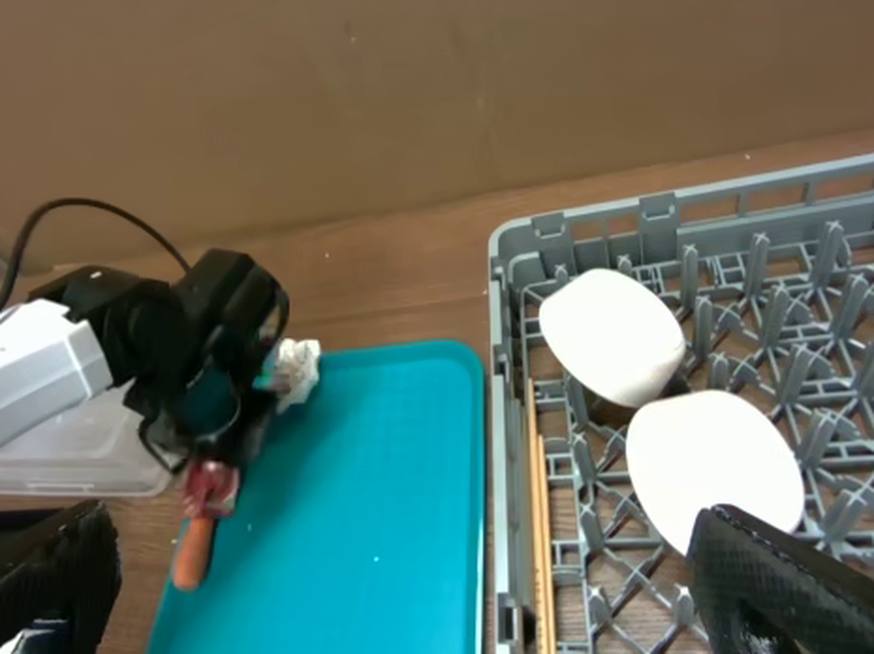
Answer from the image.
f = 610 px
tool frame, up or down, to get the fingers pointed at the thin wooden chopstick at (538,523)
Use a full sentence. In the gripper frame, the vertical direction toward the thin wooden chopstick at (538,523) is down.
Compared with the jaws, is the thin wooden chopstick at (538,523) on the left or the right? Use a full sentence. To reach the thin wooden chopstick at (538,523), the hand has to go right.
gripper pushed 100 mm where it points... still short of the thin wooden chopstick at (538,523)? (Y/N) Y
